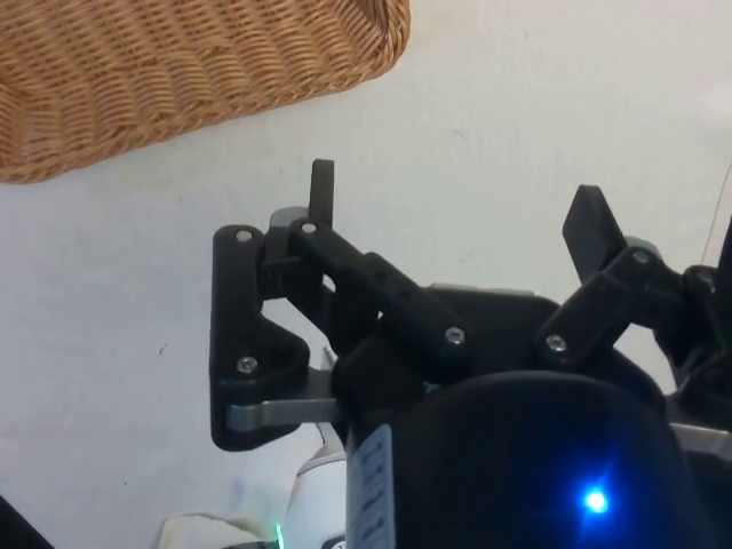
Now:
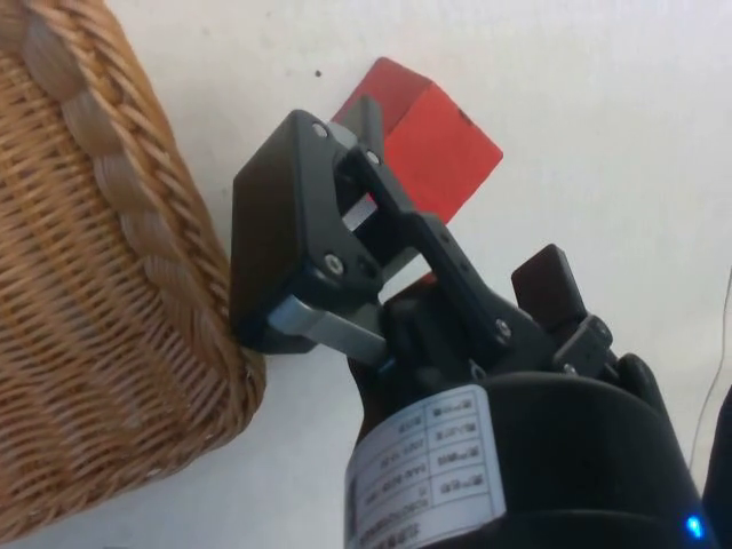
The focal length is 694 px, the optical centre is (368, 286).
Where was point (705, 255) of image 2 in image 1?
out of view
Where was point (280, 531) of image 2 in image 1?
[397, 188]
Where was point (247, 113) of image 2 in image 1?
out of view
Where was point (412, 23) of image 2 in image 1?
out of view
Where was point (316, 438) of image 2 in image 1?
[430, 118]
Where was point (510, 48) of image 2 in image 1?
out of view
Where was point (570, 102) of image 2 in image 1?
out of view
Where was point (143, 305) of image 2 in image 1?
out of view
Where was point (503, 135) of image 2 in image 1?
out of view
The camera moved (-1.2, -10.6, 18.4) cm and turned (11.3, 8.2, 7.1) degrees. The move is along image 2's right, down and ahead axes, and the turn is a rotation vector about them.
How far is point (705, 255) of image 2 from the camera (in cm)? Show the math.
Match in image 1: out of view, so can't triangulate
Estimated depth ≈ 42.7 cm
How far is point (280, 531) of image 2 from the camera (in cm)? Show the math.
Match in image 1: (397, 188)
Lens distortion: small
Corrected for the turn = (397, 188) rotated by (-11.3, -8.2, -7.1) degrees = (294, 329)
Shift in y = 329 − 531 = -202 px
Pixels from centre = 329 − 286 = 43 px
Depth = (focal length × move down − pixels from centre × move ahead) / shift = (694 × (-10.6) − 43 × 18.4) / (-202) = (-7356.4 − 791.2) / (-202) = -8147.6 / (-202) = 40.3 cm
